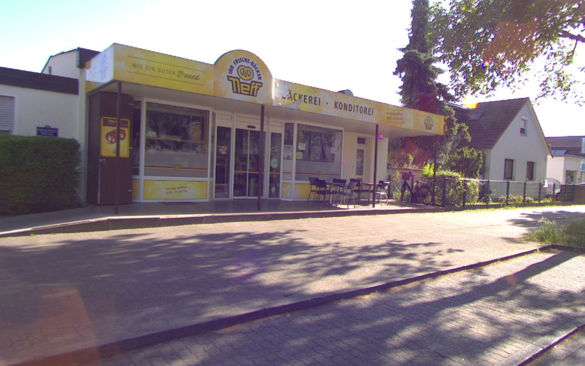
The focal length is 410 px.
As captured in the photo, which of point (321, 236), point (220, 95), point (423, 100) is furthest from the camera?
point (423, 100)

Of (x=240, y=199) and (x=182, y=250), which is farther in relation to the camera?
(x=240, y=199)

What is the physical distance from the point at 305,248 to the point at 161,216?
334 centimetres

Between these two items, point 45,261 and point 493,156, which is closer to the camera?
point 45,261

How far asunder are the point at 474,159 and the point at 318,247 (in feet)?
48.5

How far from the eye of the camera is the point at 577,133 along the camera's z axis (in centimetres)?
7590

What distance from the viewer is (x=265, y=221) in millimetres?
9662

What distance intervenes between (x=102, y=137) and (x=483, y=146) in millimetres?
17070

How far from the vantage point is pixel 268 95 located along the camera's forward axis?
10600 millimetres

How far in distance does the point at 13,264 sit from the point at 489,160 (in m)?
24.0

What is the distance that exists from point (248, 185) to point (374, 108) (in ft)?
15.0

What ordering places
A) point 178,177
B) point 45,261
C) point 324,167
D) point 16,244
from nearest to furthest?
point 45,261, point 16,244, point 178,177, point 324,167

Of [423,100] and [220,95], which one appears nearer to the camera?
[220,95]

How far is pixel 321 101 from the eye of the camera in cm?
1173

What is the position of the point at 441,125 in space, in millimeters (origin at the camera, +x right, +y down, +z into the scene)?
(5656, -2086, 15601)

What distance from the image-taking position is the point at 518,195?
74.6 ft

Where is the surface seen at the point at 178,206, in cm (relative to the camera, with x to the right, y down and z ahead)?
(-265, 52, 968)

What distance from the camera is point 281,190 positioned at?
1370 centimetres

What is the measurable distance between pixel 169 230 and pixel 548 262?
7098 millimetres

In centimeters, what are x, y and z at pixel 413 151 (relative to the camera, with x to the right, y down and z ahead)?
(616, -155, 2103)

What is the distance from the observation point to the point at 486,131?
80.8 feet

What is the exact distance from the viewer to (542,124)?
90.9ft

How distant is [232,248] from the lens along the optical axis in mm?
6749
